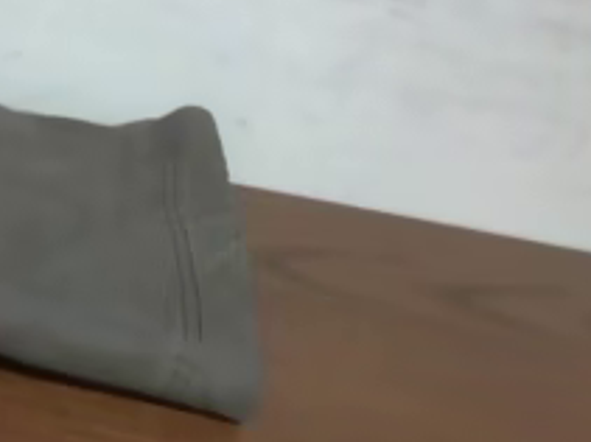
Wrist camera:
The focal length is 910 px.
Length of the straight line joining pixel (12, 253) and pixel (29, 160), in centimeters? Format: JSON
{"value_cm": 10.2}
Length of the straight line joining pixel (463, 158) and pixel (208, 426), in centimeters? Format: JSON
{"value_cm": 29.9}
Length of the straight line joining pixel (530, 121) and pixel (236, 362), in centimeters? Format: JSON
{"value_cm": 30.5}
